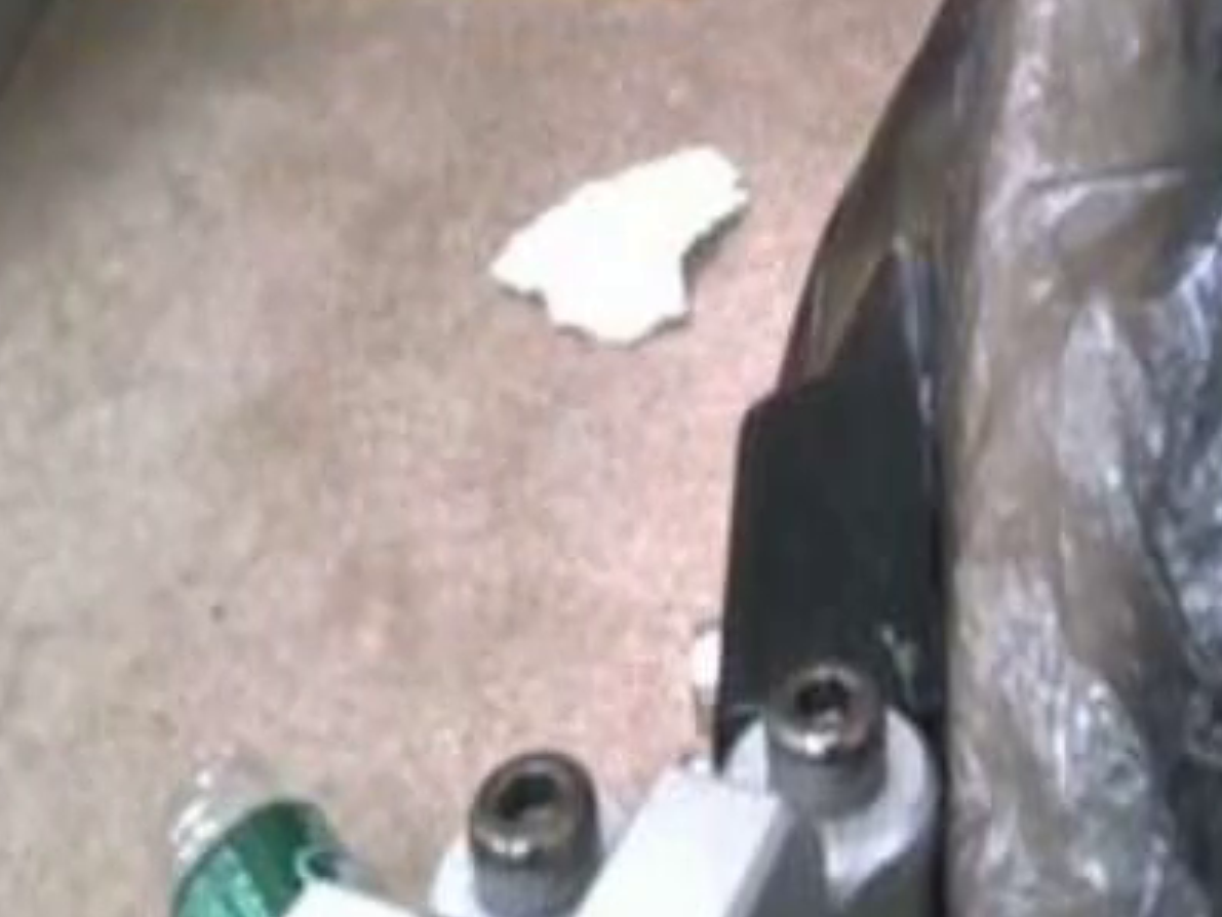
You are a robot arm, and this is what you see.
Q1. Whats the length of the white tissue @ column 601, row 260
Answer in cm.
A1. 11.4 centimeters or so.

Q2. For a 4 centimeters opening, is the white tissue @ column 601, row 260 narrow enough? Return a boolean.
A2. False

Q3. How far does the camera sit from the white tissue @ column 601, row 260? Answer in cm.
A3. I'd say 75.0 centimeters.

